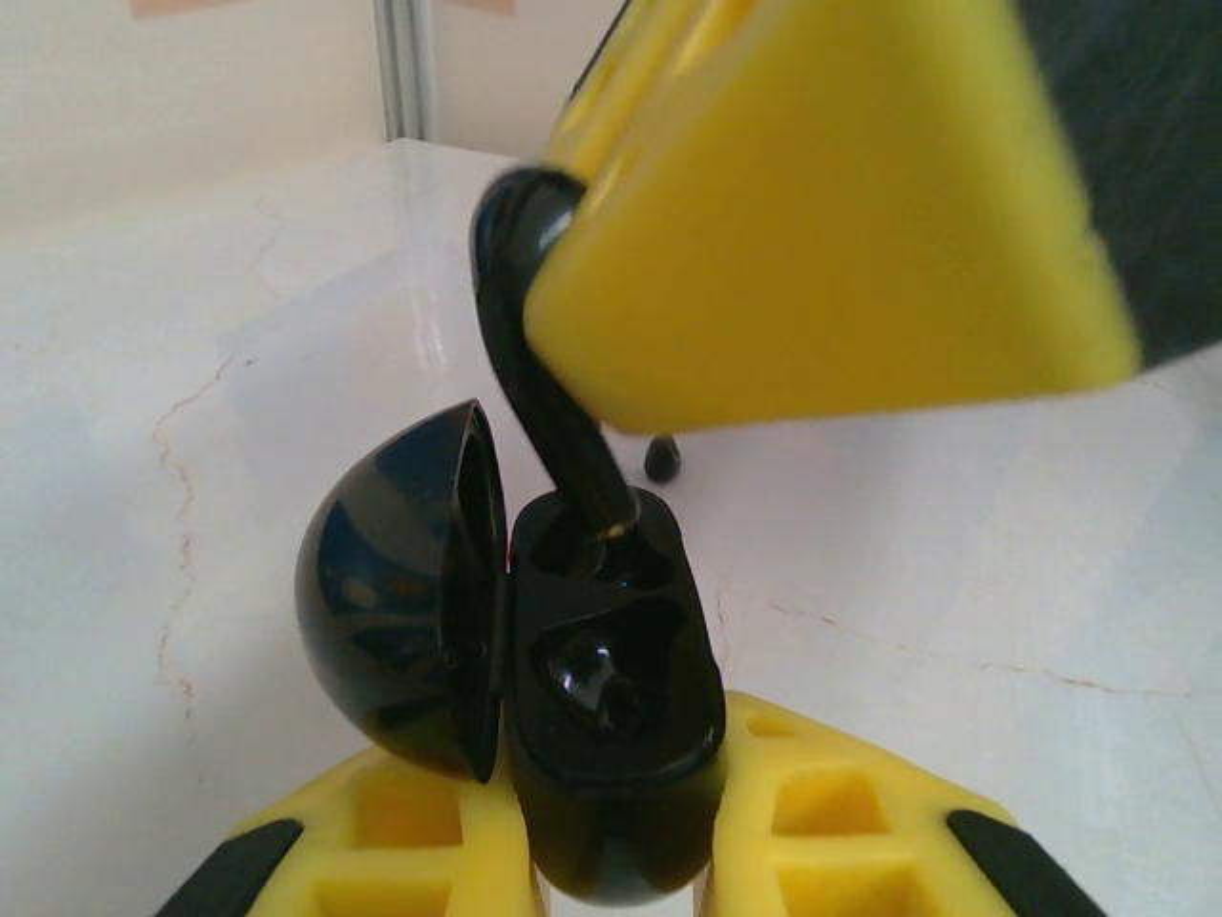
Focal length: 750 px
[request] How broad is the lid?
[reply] 2.1 cm
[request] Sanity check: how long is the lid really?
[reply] 3.4 cm
